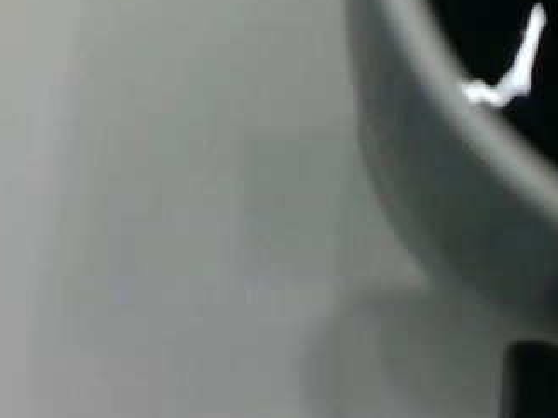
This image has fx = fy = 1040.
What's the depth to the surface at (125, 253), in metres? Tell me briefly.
The surface at (125, 253) has a depth from the camera of 0.192m.
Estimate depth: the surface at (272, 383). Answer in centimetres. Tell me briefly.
The surface at (272, 383) is at a depth of 18.3cm.
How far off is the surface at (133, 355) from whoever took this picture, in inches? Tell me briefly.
The camera is separated from the surface at (133, 355) by 7.4in.
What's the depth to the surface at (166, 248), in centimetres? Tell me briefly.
In this image, the depth of the surface at (166, 248) is roughly 19.0cm.
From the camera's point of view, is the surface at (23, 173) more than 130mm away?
Yep.
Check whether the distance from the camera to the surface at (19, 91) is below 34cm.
Yep.
